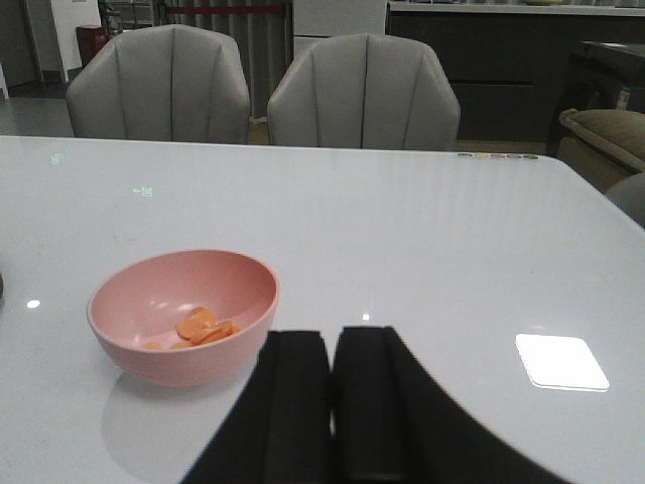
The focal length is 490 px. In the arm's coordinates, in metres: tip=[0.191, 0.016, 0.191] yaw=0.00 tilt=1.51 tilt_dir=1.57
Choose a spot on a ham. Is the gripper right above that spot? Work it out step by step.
Ham: at (202, 329)
Where the gripper would land: (332, 366)
Gap right in the picture ≈ -0.106 m
Gap up in the picture ≈ 0.243 m
Picture right, in the arm's axes = (cos(yaw), sin(yaw)) = (cos(0.00), sin(0.00)) = (1.000, 0.000)
Picture up, in the arm's axes = (-sin(yaw), cos(yaw)) = (0.000, 1.000)
Move = gap right × picture right + gap up × picture up = -0.106 × (1.000, 0.000) + 0.243 × (0.000, 1.000) = (-0.106, 0.243) m
New position = tip + move = (0.191, 0.016) + (-0.106, 0.243) = (0.085, 0.259) m
Length of the move = √((-0.106)² + 0.243²) = 0.265 m
Lined up (within 0.02 m)? 0.265 ≥ 0.02, so no
